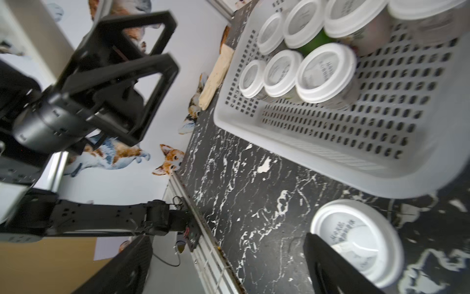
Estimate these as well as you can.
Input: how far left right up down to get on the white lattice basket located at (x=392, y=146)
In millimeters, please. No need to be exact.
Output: Shift 200mm to the right and 1mm up.
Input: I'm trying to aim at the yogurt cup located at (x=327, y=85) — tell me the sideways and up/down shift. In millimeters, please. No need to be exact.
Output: Shift it 121mm to the right and 63mm up.
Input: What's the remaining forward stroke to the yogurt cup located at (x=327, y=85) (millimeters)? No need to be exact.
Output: Looks like 154mm.
